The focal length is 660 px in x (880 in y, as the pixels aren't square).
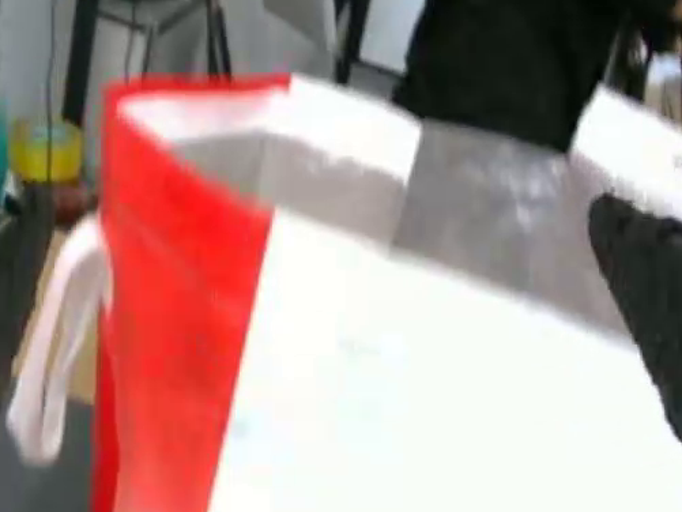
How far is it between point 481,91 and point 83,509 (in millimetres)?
675

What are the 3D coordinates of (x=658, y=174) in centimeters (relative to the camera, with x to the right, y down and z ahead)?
(14.7, -2.9, 32.5)

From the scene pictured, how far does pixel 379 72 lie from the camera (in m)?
2.75

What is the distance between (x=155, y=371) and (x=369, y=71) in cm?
258.1

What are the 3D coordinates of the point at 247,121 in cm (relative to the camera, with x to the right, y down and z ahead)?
(-5.5, -5.8, 37.7)

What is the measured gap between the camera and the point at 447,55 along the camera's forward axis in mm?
972

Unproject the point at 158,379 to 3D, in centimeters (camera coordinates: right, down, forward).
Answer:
(-6.6, 3.3, 23.5)

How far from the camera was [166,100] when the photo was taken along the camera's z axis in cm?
32.7

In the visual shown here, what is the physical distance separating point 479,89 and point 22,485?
2.303ft

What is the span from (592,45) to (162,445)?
2.769 ft

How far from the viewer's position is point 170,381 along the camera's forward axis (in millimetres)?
232

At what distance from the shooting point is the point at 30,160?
1029mm

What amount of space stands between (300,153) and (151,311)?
0.558 feet

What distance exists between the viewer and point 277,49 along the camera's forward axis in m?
2.73

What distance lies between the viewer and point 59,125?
1093 mm

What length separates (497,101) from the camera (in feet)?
3.09

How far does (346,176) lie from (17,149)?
846 millimetres

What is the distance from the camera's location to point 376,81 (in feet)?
9.10
